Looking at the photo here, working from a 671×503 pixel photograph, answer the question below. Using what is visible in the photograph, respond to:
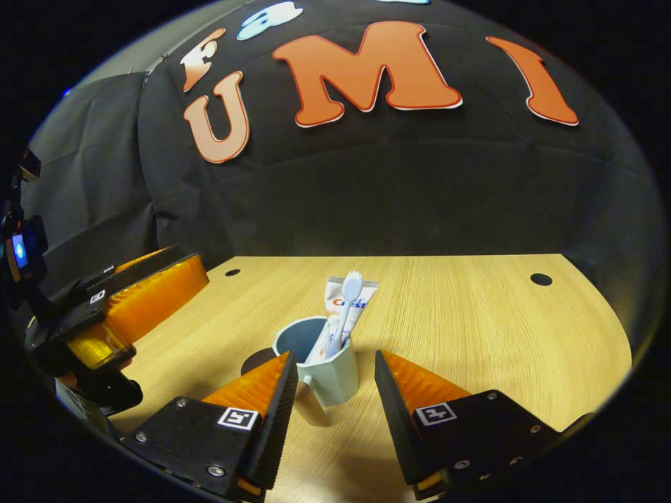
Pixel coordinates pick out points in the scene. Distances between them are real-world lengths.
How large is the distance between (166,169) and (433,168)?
758mm

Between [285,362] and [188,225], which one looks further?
[188,225]

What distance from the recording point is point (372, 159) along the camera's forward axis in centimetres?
43.3

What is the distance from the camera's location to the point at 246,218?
634 mm

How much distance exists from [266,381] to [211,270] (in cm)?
67.8

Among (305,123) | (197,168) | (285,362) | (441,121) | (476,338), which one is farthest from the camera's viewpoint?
(197,168)

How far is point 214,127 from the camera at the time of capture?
49.4cm

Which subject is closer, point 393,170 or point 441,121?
point 441,121

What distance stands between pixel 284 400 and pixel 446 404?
7.9cm

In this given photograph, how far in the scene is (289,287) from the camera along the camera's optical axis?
1.650 feet

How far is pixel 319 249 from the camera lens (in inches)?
24.88

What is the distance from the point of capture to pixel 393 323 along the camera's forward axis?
1.080 feet

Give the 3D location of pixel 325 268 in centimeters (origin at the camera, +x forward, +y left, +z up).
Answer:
(57.3, 2.5, -4.8)

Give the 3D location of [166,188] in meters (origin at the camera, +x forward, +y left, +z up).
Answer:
(0.545, 0.535, 0.234)

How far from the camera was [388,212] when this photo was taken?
0.497 meters

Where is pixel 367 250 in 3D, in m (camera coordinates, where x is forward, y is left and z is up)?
(0.579, -0.084, 0.003)

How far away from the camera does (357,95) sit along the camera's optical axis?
0.346m

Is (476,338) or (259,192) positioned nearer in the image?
(476,338)

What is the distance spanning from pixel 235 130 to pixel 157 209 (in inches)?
14.93

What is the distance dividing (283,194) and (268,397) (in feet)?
1.793

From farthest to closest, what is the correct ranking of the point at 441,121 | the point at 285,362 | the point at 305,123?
the point at 305,123
the point at 441,121
the point at 285,362

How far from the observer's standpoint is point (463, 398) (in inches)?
2.54

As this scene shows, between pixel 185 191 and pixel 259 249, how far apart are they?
0.325m
